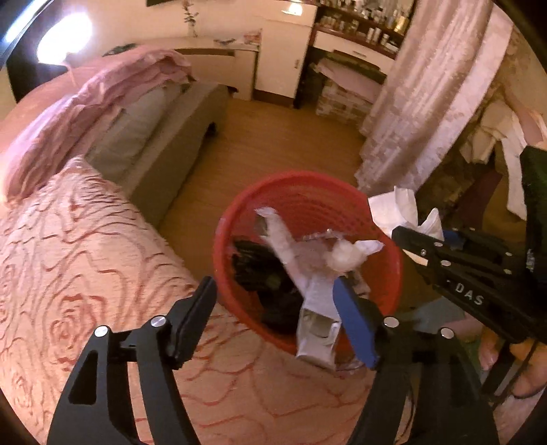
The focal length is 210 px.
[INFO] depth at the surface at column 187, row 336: 3 in
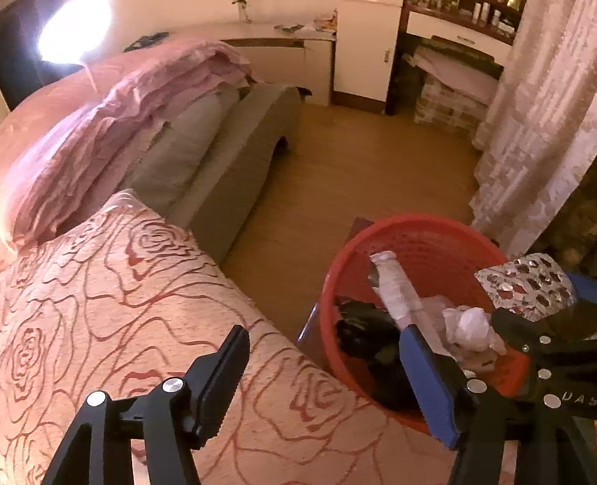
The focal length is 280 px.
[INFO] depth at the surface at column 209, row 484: 4 in
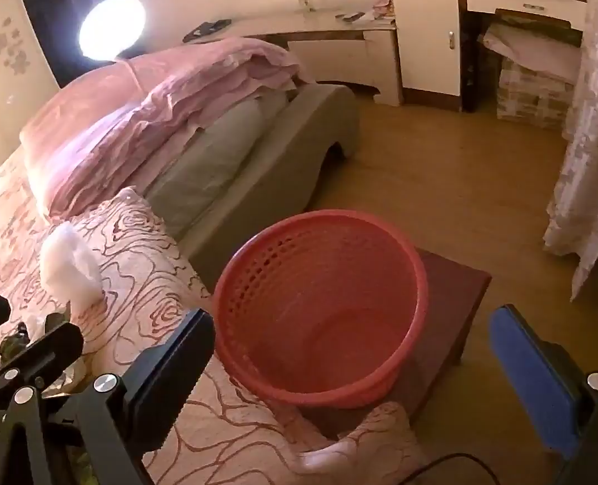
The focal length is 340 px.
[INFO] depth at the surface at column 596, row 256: 20 in
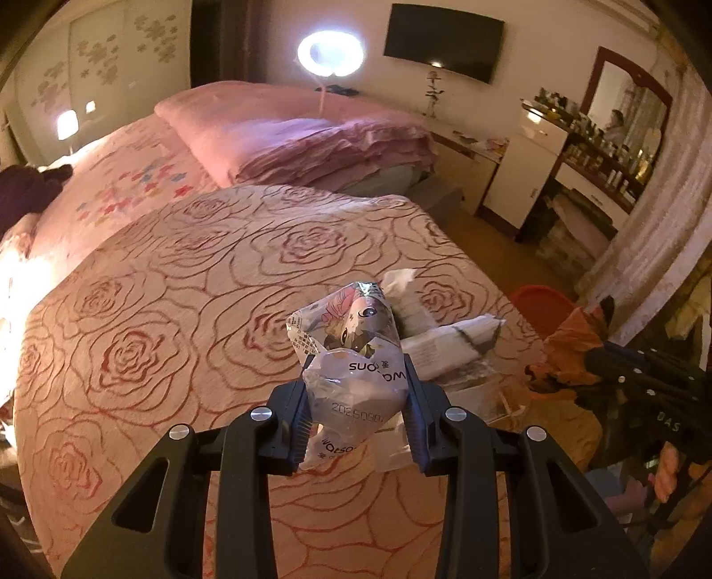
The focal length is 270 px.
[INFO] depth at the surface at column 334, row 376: 4 in
